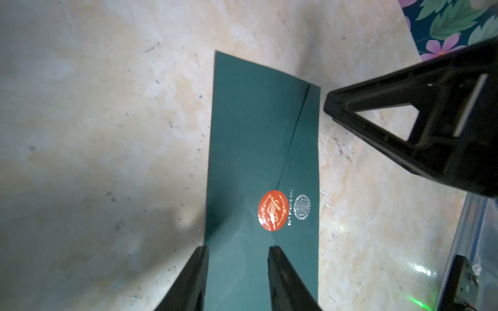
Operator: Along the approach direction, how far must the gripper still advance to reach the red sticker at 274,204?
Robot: 50mm
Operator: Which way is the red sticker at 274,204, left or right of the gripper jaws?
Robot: right
